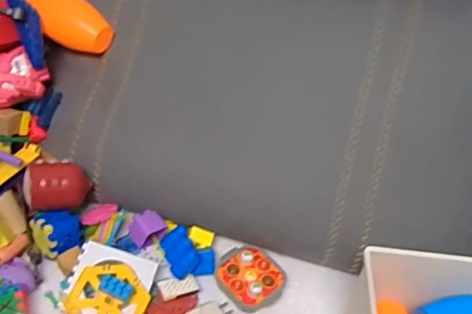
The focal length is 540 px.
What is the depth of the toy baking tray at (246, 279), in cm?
71.9
